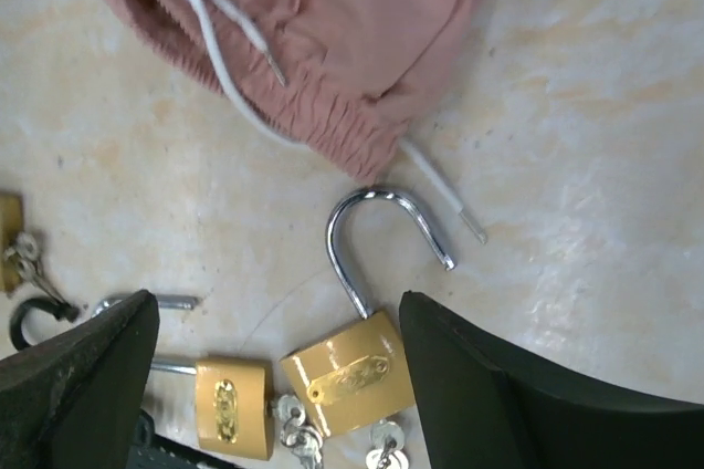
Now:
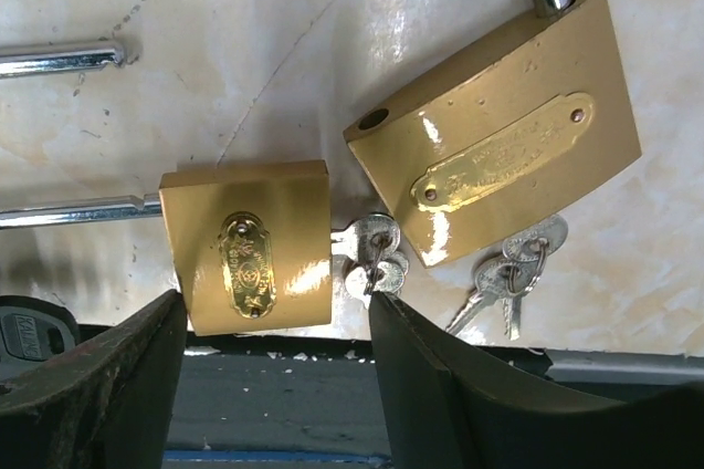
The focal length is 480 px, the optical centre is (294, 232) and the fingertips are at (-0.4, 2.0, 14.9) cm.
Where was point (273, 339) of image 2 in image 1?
out of view
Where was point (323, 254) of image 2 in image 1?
[260, 411]
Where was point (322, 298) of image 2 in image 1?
[260, 438]
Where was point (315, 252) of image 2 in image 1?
[256, 408]
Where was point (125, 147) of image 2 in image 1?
[196, 346]
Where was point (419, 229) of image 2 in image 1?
[313, 412]
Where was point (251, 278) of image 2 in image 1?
[226, 415]
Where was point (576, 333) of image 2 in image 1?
out of view
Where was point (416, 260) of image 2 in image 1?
[319, 433]
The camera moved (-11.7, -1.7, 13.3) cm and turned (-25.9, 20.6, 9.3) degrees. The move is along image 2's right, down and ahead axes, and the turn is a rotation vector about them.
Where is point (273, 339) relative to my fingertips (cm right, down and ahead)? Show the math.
Same point in image 1: out of view, so can't triangulate
Depth ≈ 17.8 cm
Right of the camera = (x - centre x) × depth / focal length = (273 - 294) × 17.8 / 480 = -0.8 cm
Down from the camera = (y - centre y) × depth / focal length = (339 - 232) × 17.8 / 480 = 4.0 cm
Offset = (right, down, depth) - fingertips = (-0.8, 4.0, 17.8) - (-0.4, 2.0, 14.9) = (-0.4, 2.0, 2.9) cm
Between the fingers? no
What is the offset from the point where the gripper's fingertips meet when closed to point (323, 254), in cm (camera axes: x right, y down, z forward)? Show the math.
Same point in image 1: (260, 411)
Lens distortion: small
Without the rotation = (260, 411) rotated by (25.9, -20.6, -9.3) degrees = (93, 208)
Shift in x = 93 - 323 = -230 px
Pixels from centre = 93 - 294 = -201 px
Depth = (focal length × move right - pixels from centre × move ahead) / shift = (480 × (-11.7) - (-201) × 13.3) / (-230) = (-5616 - (-2673.3)) / (-230) = -2942.7 / (-230) = 12.8 cm
Right of the camera = (x - centre x) × depth / focal length = (323 - 294) × 12.8 / 480 = 0.8 cm
Down from the camera = (y - centre y) × depth / focal length = (254 - 232) × 12.8 / 480 = 0.6 cm
Offset = (right, down, depth) - fingertips = (0.8, 0.6, 12.8) - (-0.4, 2.0, 14.9) = (1.2, -1.4, -2.1) cm
Between the fingers? no
